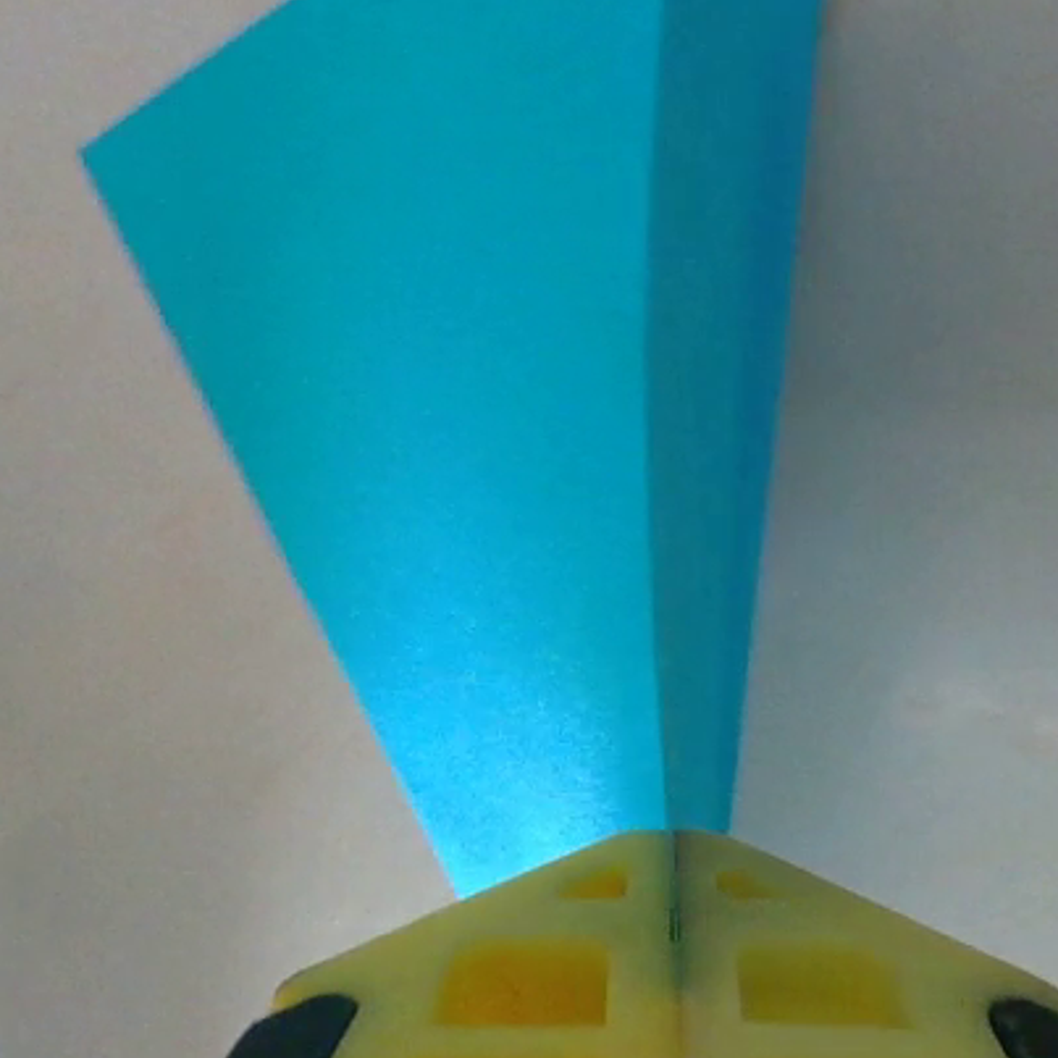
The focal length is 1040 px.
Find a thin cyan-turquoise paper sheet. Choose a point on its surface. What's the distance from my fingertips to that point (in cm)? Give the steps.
Where the fingertips would meet: pixel (674, 883), depth ≈ 9.4 cm
Thin cyan-turquoise paper sheet: pixel (458, 227), depth ≈ 10.1 cm
Ahead = object depth - fingertip depth = 10.1 - 9.4 = 0.7 cm
Right of the fingertips ≈ -2.1 cm
Down from the fingertips ≈ -6.2 cm
Distance = √(ahead² + right² + down²) = √(0.7² + (-2.1)² + (-6.2)²) = 6.6 cm
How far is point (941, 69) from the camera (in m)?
0.114
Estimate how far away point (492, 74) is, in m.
0.095
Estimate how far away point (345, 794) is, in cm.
19.7
